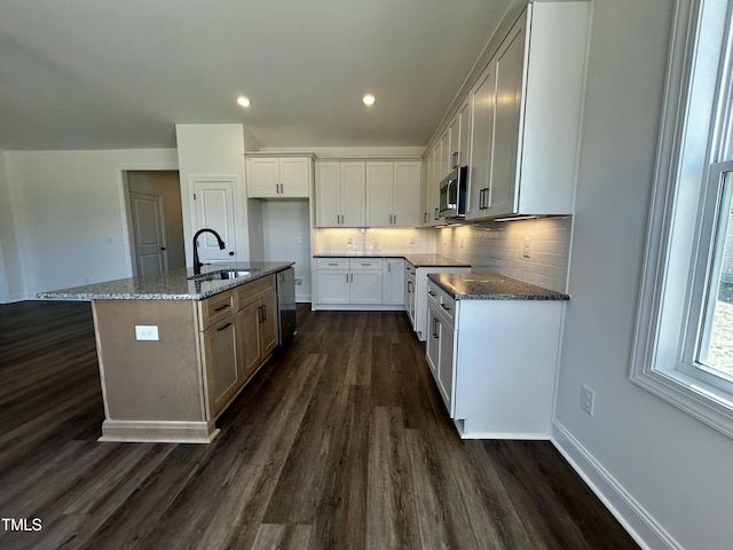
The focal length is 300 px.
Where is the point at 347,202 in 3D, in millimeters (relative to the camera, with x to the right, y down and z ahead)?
(-300, -1155, 4734)

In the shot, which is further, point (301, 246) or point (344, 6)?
point (301, 246)

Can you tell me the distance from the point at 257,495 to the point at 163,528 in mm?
373

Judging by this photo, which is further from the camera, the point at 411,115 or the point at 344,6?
the point at 411,115

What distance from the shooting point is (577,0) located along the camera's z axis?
4.99ft

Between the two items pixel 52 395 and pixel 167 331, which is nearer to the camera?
pixel 167 331

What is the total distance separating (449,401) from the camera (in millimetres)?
1880

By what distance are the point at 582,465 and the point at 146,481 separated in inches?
87.8

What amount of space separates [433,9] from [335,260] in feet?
10.2

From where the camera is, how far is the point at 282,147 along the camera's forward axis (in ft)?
16.1

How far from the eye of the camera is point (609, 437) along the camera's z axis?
4.58ft

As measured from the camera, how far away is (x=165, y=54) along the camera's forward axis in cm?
285

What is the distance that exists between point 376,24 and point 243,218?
3.03 meters

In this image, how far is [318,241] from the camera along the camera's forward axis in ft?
16.8

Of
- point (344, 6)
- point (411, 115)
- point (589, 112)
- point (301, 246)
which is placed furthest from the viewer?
point (301, 246)

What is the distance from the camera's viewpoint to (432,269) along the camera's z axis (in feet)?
10.9

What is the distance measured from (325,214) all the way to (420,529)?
4.16 metres

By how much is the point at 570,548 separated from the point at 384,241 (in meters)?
4.30

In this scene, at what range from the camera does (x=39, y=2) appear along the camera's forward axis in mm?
2281

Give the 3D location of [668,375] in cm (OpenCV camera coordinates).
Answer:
(114, 38, 112)

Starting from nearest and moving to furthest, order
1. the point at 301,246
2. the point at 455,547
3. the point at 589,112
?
the point at 455,547
the point at 589,112
the point at 301,246

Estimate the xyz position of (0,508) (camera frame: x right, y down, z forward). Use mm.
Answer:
(-1655, 1054, 1348)

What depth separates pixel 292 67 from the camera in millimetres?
3002
